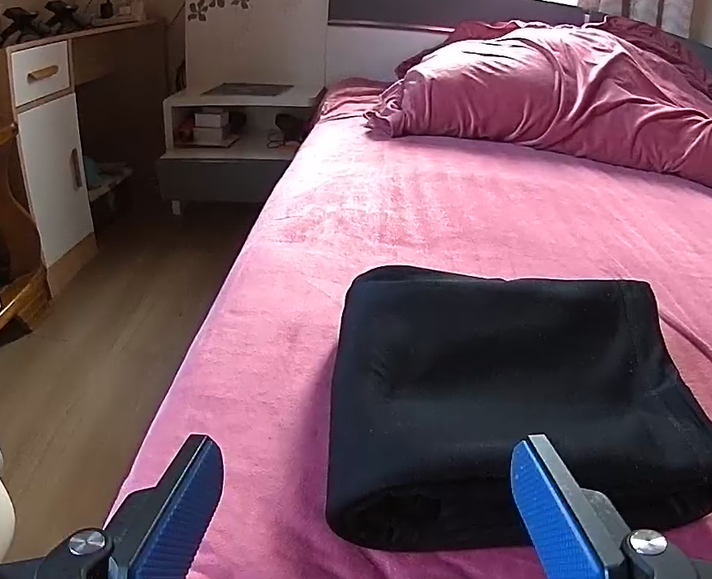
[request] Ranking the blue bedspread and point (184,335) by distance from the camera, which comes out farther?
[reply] not in the image
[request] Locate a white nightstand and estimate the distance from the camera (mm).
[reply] (229,125), 1767 millimetres
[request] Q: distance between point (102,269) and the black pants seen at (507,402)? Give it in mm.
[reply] around 1499 millimetres
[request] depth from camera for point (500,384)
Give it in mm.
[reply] around 346 millimetres
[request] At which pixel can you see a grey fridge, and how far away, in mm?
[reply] not in this picture
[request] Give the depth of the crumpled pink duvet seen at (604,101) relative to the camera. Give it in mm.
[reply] around 1084 millimetres
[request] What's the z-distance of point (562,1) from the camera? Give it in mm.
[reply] around 1617 millimetres
